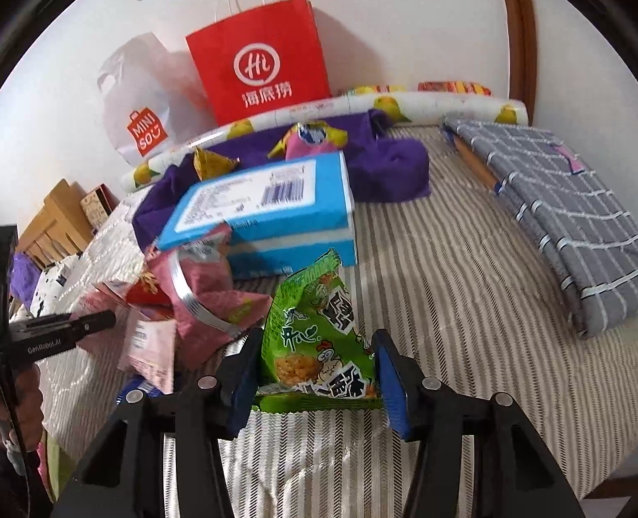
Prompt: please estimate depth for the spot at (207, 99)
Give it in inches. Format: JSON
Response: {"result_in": 17}

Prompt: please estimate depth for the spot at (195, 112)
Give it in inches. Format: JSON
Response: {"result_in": 16}

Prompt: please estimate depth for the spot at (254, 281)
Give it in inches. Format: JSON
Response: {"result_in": 8}

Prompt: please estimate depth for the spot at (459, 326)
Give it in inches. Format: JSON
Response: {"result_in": 6}

